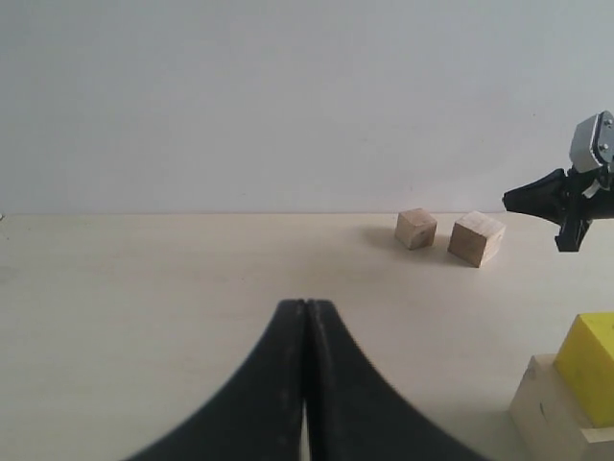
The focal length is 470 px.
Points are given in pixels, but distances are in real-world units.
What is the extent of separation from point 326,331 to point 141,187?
0.640 m

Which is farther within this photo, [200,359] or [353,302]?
[353,302]

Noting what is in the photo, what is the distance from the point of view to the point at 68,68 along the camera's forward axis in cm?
58.7

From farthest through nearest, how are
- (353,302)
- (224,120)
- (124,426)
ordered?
1. (224,120)
2. (353,302)
3. (124,426)

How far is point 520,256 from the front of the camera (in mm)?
660

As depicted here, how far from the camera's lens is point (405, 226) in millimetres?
663

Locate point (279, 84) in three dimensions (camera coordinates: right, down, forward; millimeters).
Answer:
(-33, -163, 617)

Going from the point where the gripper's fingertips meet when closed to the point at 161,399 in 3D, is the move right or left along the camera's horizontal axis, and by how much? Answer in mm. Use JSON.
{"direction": "left", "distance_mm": 137}

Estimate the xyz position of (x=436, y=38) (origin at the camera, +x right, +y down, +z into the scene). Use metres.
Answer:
(0.166, -0.214, 0.600)

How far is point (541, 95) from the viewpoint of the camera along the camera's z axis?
25.73 inches

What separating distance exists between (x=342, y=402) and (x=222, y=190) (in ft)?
2.111

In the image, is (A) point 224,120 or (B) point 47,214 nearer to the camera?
(A) point 224,120

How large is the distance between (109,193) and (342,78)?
371mm

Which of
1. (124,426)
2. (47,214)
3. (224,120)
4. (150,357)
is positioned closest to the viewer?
(124,426)

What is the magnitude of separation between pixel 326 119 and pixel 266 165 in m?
0.110

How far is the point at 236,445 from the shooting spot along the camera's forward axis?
60 mm

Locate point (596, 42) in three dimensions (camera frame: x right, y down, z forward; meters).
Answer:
(0.377, -0.215, 0.618)

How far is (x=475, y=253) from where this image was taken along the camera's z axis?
633 mm

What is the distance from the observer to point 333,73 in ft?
2.014

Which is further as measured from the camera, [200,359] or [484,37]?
[484,37]

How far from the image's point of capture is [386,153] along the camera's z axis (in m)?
0.686

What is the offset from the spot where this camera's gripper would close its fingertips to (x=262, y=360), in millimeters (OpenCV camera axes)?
(-9, -4, -34)

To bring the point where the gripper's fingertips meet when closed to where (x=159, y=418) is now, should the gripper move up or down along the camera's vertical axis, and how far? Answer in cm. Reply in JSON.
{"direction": "down", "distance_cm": 15.7}

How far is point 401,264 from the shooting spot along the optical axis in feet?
2.081

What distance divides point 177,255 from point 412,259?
0.317 meters

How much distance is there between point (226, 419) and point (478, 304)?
0.558 m

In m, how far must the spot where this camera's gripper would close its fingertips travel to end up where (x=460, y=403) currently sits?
0.399
